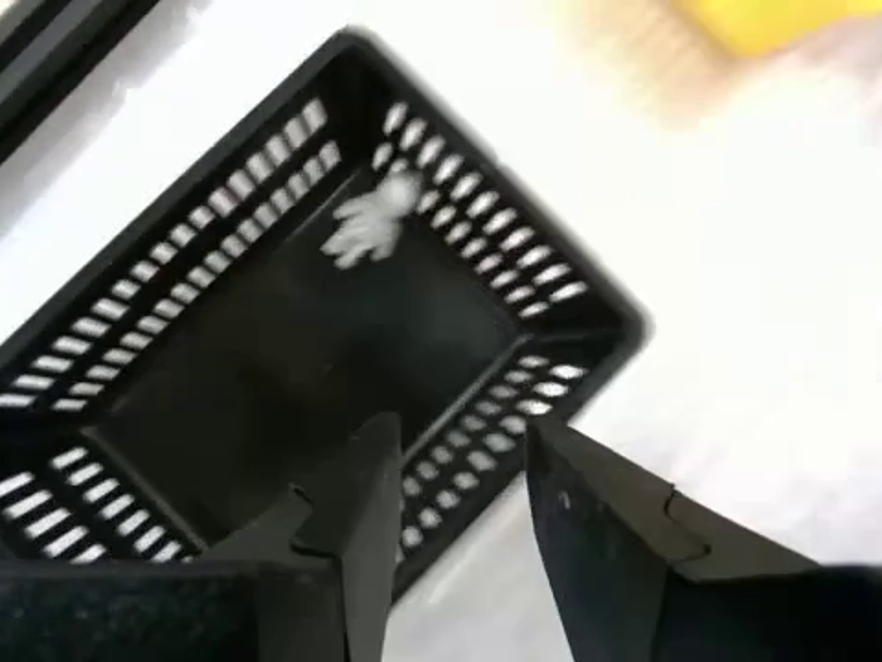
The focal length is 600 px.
The black basket located at (188, 377) lies roughly 12cm from the fingertips.
